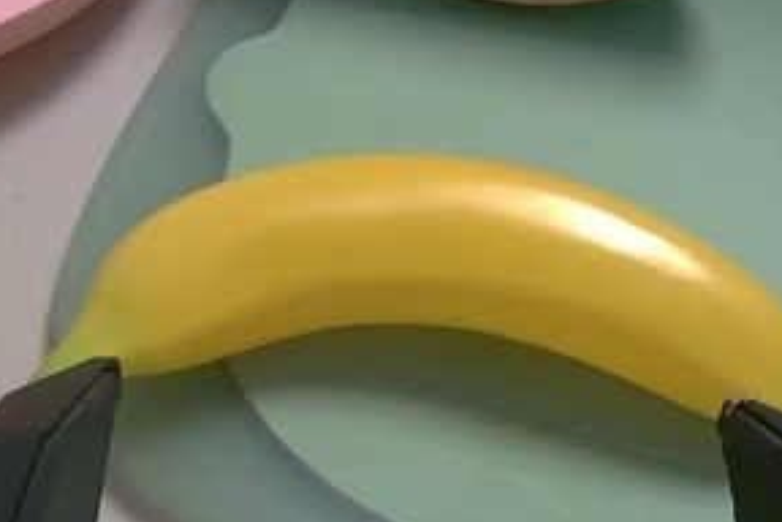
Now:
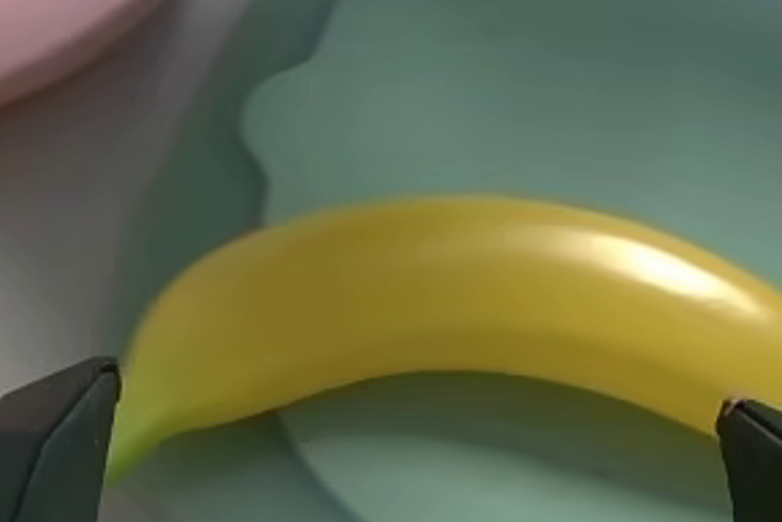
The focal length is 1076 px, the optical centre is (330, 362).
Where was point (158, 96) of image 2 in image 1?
[127, 61]
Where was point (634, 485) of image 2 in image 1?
[574, 438]
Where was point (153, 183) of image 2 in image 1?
[119, 143]
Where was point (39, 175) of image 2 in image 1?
[8, 134]
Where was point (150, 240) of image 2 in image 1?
[114, 198]
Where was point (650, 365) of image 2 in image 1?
[589, 319]
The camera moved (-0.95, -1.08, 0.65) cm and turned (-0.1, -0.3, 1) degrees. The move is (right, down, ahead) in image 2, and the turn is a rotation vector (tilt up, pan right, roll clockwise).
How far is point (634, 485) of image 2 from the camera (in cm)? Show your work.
Same point in image 1: (574, 438)
Lens distortion: small
With the camera's turn undone = (574, 438) rotated by (0.1, 0.3, -1) degrees = (581, 432)
Shift in x = 581 − 634 = -53 px
Pixels from centre = 581 − 330 = 251 px
Depth = (focal length × move right − pixels from centre × move ahead) / shift = (1076 × (-0.95) − 251 × 0.65) / (-53) = (-1022.2 − 163.15) / (-53) = -1185.35 / (-53) = 22.4 cm
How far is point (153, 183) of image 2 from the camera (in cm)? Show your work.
Same point in image 1: (119, 143)
Lens distortion: small
With the camera's turn undone = (119, 143) rotated by (0.1, 0.3, -1) degrees = (121, 145)
Shift in y = 145 − 183 = -38 px
Pixels from centre = 145 − 362 = -217 px
Depth = (focal length × move down − pixels from centre × move ahead) / shift = (1076 × (-1.08) − (-217) × 0.65) / (-38) = (-1162.08 − (-141.05)) / (-38) = -1021.03 / (-38) = 26.9 cm
